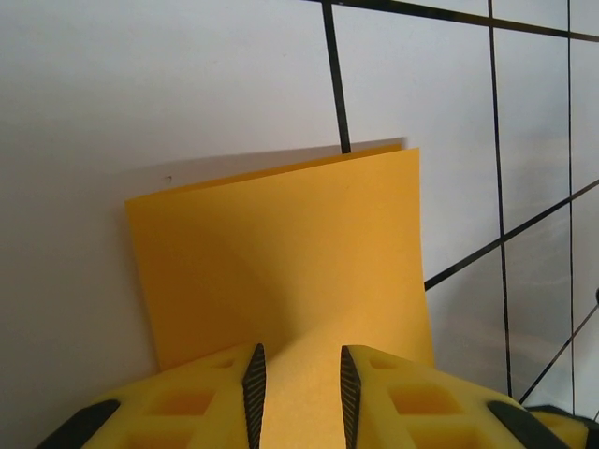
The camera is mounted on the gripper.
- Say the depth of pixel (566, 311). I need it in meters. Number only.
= 0.249
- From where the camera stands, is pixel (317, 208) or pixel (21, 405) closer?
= pixel (21, 405)
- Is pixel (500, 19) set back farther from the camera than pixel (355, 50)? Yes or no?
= Yes
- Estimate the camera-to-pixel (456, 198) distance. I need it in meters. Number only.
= 0.153
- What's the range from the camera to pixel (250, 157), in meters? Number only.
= 0.092
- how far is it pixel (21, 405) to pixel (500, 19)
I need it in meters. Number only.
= 0.215
